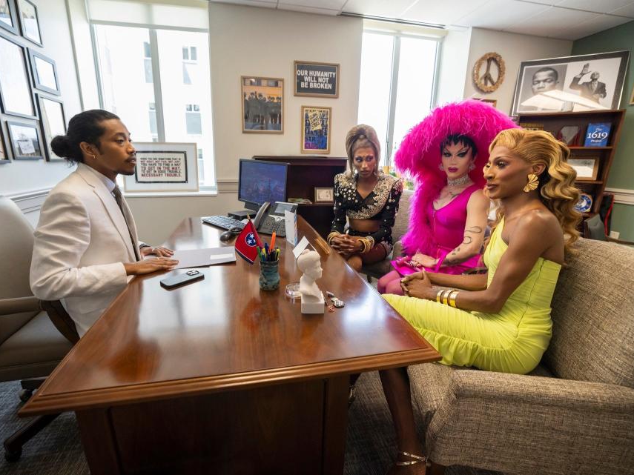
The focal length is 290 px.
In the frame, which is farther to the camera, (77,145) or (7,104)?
(7,104)

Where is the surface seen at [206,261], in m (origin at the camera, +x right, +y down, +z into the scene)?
(-0.50, 0.11, 1.31)

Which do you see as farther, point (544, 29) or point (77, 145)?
point (544, 29)

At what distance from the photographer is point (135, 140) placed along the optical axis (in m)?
3.29

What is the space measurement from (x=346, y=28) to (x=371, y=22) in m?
0.52

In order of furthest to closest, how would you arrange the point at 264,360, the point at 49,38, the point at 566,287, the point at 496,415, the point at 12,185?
the point at 49,38 > the point at 12,185 > the point at 566,287 > the point at 496,415 > the point at 264,360

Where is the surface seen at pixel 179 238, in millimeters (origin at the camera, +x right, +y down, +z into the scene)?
(-811, 5, 1703)

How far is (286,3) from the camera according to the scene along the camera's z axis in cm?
285

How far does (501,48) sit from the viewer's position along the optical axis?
3.58m

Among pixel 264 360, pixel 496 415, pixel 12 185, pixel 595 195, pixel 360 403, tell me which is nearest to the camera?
pixel 264 360

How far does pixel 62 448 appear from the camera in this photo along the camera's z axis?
4.05 feet

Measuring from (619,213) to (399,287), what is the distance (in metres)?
3.60

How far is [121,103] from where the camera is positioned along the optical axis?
326 cm

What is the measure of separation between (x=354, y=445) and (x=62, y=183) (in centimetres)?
161

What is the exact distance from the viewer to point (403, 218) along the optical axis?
2263 millimetres

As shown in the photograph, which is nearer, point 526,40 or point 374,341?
point 374,341

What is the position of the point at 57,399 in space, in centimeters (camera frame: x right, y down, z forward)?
(-51, 32, 56)

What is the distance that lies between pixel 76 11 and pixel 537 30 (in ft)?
16.2

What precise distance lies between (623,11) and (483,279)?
12.5 ft

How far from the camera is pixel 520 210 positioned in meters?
1.11

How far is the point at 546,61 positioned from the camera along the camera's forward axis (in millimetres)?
3441

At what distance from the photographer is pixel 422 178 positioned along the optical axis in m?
1.83

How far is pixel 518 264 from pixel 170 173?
3.32 meters
